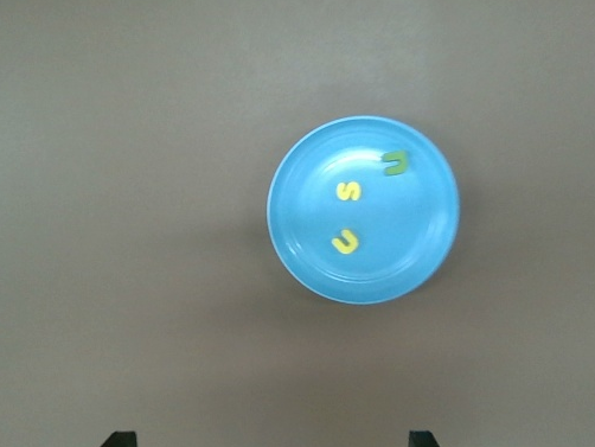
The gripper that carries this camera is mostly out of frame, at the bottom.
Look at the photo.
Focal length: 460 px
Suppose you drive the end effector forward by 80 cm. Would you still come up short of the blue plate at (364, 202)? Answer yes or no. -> no
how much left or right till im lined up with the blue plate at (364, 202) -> Roughly 75 mm right for the blue plate at (364, 202).
